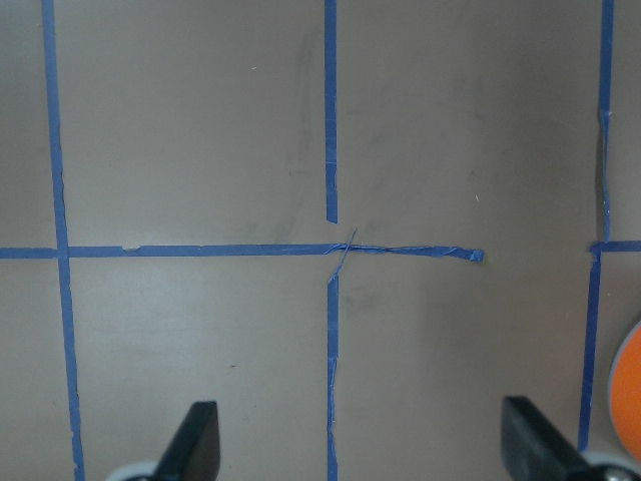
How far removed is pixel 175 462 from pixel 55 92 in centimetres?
39.7

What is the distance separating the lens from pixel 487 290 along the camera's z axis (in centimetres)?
41.9

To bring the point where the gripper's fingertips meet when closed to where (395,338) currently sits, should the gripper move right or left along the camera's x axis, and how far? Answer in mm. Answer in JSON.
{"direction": "right", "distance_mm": 55}

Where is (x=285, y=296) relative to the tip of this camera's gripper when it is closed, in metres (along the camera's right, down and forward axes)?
(-0.045, -0.009, 0.260)

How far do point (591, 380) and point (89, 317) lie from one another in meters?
0.464

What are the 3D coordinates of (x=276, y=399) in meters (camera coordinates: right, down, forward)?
(-0.042, 0.146, 0.431)

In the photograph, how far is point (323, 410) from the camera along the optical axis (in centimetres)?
43.2

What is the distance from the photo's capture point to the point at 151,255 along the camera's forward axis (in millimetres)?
418

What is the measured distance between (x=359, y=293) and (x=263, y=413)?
14.4 centimetres

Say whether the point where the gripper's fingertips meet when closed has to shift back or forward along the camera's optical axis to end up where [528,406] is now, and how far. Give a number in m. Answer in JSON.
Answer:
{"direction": "back", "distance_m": 0.025}

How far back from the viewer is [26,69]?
15.81 inches

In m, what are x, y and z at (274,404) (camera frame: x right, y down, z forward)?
(-0.043, 0.151, 0.432)

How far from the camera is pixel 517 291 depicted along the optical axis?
419mm

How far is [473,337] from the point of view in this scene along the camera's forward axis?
1.389 feet

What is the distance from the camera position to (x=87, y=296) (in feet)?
1.385

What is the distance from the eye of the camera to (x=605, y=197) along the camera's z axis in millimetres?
408

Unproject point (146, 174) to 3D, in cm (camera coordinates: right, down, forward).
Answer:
(-15.4, -5.9, 41.0)

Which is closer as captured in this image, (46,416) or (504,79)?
(504,79)

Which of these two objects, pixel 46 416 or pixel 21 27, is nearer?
pixel 21 27

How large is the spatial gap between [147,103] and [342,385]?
0.305m

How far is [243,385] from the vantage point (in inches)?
16.93

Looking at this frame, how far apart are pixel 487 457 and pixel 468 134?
0.299 meters

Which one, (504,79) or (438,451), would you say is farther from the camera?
(438,451)

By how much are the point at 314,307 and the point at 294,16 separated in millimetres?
253

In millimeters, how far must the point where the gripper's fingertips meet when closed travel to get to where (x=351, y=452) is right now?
309
